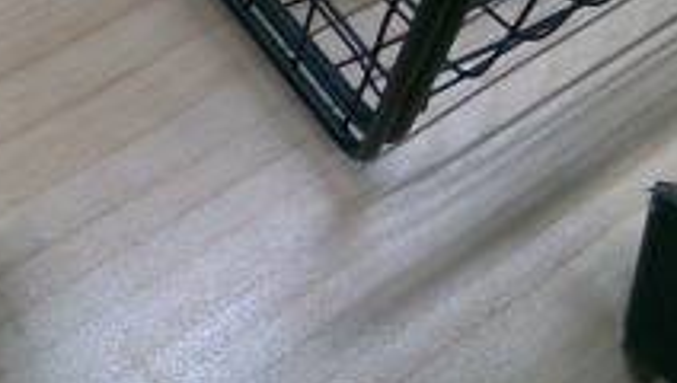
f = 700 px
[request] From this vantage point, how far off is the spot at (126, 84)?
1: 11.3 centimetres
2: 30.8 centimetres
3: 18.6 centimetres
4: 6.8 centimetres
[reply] 1: 11.3 centimetres
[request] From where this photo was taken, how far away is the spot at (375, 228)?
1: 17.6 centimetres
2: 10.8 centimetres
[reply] 2: 10.8 centimetres
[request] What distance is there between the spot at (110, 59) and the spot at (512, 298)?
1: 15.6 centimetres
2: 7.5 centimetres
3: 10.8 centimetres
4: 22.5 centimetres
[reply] 2: 7.5 centimetres
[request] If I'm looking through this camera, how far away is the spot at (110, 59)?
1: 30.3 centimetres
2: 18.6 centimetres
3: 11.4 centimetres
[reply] 3: 11.4 centimetres
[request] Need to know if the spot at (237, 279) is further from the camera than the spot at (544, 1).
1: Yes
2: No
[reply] 2: No
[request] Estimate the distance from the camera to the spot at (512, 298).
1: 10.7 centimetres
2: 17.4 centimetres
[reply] 1: 10.7 centimetres
